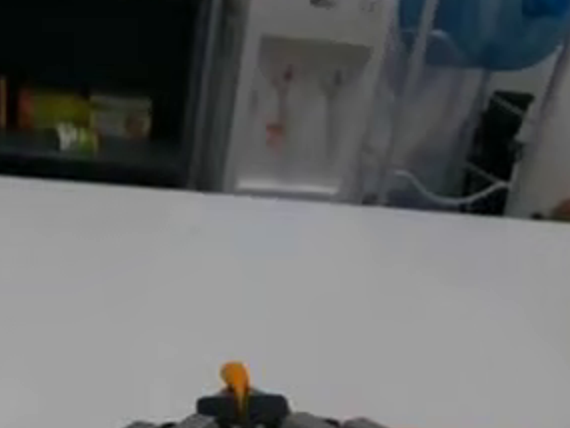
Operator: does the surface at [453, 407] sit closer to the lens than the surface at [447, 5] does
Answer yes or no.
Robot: yes
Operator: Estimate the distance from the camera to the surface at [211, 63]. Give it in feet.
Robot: 5.2
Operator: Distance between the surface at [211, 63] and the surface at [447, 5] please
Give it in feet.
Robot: 1.8
